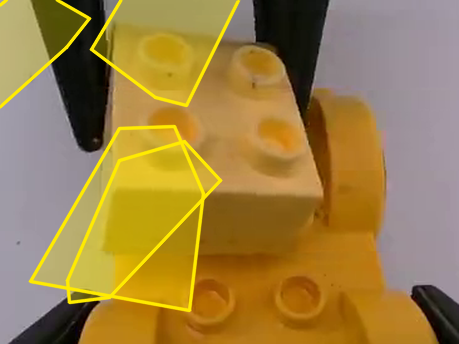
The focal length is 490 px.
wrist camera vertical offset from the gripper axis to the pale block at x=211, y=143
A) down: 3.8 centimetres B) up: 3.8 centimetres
B)
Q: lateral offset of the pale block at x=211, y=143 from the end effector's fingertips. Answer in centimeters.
Left: 0.8 centimetres
